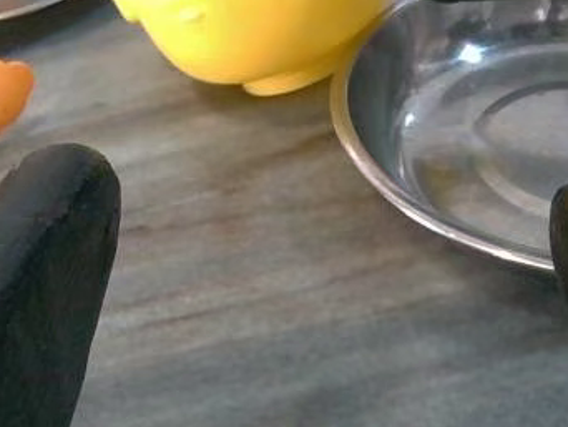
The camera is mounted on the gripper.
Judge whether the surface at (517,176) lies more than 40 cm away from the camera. Nope
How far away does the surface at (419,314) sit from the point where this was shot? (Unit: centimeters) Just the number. 18.6
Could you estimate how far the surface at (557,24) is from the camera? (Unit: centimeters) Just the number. 24.8
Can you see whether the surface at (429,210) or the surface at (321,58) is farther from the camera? surface at (321,58)
